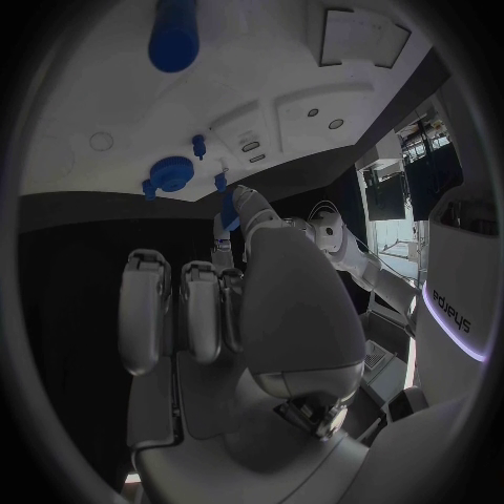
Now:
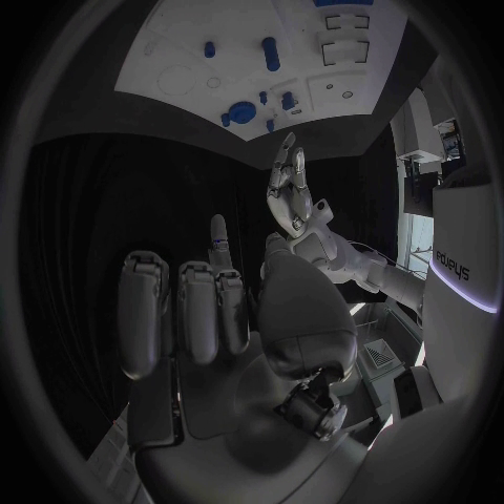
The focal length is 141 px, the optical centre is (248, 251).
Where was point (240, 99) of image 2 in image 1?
[162, 155]
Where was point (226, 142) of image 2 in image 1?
[167, 208]
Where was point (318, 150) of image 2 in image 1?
[281, 191]
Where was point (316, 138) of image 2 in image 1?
[281, 181]
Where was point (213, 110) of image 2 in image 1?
[128, 180]
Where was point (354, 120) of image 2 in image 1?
[331, 154]
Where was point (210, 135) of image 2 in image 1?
[142, 206]
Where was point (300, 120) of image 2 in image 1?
[262, 167]
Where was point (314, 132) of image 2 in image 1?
[279, 176]
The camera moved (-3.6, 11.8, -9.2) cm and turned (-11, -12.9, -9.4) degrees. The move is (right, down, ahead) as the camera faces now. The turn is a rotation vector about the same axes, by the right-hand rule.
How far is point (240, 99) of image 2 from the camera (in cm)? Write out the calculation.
In image 1: (162, 155)
Lens distortion: too large to triangulate
Depth ≈ 22.1 cm
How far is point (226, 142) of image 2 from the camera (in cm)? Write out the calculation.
In image 1: (167, 208)
Lens distortion: too large to triangulate
Depth ≈ 41.6 cm
